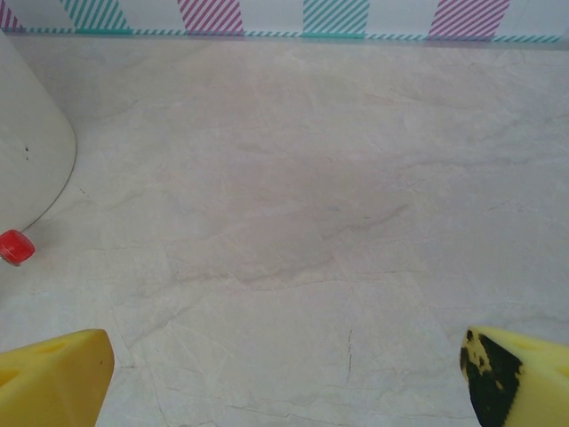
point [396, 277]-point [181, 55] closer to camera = point [396, 277]
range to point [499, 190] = 0.36 m
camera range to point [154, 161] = 0.40 m
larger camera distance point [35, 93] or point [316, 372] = point [35, 93]
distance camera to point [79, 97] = 0.45 m
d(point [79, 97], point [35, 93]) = 0.13 m
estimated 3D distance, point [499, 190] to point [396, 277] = 0.15 m
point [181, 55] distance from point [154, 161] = 0.18 m
